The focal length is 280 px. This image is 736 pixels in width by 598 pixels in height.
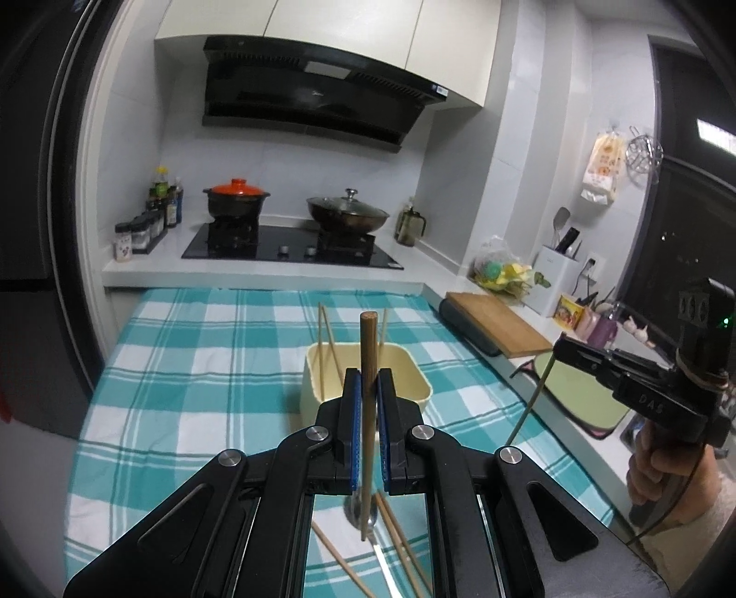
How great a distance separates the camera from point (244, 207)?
2.771 feet

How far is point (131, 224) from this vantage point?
1.993 ft

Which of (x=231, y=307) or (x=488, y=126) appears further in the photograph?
(x=488, y=126)

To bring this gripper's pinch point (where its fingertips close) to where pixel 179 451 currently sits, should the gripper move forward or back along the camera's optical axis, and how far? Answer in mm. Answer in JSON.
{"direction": "forward", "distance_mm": 165}

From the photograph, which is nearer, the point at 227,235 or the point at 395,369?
the point at 395,369

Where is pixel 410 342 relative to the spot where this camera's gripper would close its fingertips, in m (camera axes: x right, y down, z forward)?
(0.110, 0.058, 0.562)

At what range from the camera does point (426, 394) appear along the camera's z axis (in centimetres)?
37.3

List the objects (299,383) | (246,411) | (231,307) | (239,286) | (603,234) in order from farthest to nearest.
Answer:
(603,234) > (239,286) > (231,307) > (299,383) > (246,411)

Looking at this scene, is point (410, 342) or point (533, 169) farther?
point (533, 169)

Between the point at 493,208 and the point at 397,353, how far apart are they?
0.848 m

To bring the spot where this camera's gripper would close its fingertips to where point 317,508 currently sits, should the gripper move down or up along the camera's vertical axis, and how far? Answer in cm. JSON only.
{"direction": "down", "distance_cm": 22.4}

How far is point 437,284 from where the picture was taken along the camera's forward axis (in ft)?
3.134

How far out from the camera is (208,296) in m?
0.654

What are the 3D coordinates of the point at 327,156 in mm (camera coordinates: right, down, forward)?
(-171, -665, 1150)

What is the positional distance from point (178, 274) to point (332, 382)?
54.1cm

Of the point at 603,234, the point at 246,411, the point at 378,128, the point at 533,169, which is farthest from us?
the point at 378,128

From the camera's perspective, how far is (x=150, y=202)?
0.801 metres

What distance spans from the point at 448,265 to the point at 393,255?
0.232m

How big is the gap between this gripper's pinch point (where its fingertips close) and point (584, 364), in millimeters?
172

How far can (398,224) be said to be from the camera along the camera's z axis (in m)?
1.410

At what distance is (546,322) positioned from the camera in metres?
0.887

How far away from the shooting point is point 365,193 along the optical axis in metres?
1.300

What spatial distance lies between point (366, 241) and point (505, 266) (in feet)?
1.723

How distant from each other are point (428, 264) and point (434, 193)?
0.374 meters

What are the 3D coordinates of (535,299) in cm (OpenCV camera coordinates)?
(64.6, -1.8, 94.8)

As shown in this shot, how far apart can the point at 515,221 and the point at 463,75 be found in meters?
0.641

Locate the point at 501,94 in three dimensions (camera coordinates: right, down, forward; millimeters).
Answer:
(527, -816, 782)
